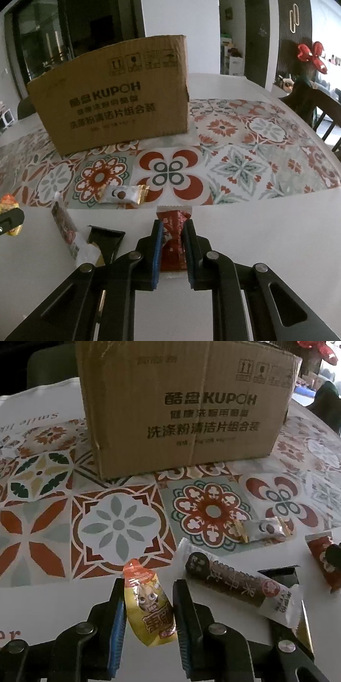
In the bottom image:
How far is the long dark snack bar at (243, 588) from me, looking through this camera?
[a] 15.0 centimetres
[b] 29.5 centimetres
a
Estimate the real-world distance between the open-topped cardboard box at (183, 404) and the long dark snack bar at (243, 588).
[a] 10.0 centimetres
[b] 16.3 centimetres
b
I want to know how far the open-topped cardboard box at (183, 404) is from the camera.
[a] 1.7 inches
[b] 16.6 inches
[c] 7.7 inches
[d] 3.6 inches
c
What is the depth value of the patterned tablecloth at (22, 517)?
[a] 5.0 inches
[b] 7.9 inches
b
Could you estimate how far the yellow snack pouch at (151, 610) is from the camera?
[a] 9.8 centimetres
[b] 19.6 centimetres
a
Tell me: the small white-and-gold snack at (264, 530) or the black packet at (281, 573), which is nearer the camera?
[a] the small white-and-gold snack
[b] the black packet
b
